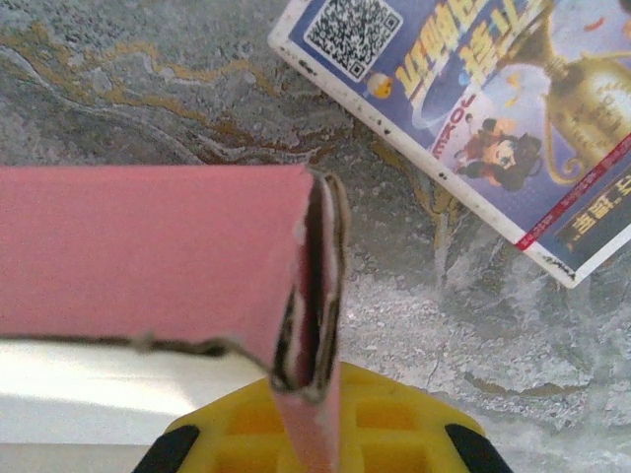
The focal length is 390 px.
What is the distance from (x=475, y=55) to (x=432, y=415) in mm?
66

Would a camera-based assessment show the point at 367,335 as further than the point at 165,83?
Yes

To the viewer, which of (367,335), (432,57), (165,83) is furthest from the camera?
(367,335)

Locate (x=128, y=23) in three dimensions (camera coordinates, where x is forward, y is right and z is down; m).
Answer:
(0.090, -0.044, -0.050)

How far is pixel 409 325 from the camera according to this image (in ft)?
0.39

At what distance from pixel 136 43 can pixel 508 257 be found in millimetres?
112

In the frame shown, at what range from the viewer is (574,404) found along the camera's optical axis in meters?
0.13

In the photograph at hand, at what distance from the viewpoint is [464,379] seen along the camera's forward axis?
0.414 feet

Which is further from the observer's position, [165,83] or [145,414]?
[145,414]

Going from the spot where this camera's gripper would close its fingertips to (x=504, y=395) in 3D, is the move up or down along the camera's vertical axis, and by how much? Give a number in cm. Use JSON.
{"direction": "down", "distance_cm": 1.8}

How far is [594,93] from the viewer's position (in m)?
0.07

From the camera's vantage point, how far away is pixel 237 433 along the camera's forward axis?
0.218 ft

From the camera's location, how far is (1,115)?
0.326 ft

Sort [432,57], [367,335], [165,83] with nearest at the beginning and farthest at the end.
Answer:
1. [432,57]
2. [165,83]
3. [367,335]

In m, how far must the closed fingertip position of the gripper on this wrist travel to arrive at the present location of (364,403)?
0.02

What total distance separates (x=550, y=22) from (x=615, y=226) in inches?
1.81

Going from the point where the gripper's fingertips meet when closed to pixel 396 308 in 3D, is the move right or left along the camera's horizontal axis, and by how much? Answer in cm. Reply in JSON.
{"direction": "right", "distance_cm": 2.3}

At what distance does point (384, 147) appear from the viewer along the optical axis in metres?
0.10

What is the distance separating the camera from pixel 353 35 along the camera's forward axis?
0.07 m

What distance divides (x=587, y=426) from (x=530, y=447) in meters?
0.02

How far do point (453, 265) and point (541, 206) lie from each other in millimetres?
33

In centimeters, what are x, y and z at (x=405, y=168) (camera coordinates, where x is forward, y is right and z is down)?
(10.0, 2.3, -1.8)

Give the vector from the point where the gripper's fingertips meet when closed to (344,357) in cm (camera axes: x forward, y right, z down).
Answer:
(3.1, 0.8, 0.3)

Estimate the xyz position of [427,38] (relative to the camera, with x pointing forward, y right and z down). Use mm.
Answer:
(72, 21, -37)

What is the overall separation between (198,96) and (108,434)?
122 millimetres

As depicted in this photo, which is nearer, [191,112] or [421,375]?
[191,112]

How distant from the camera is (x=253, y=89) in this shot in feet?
0.31
